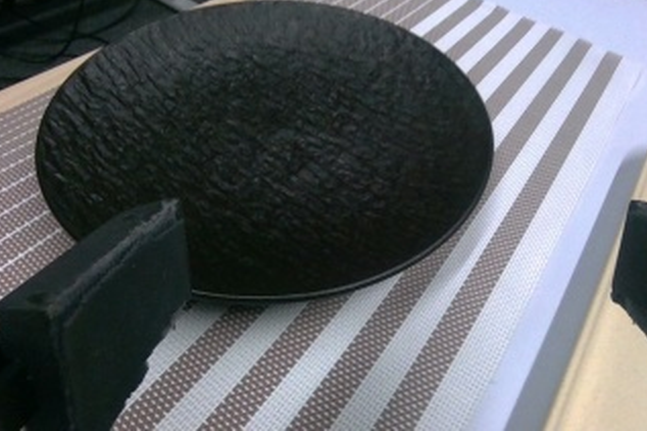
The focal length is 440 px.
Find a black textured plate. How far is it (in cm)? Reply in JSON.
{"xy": [276, 111], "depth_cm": 23.5}
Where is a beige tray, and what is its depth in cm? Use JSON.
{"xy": [627, 391], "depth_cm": 15.8}
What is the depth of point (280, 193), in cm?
19.7
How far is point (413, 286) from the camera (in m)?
0.183
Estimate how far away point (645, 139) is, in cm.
26.0
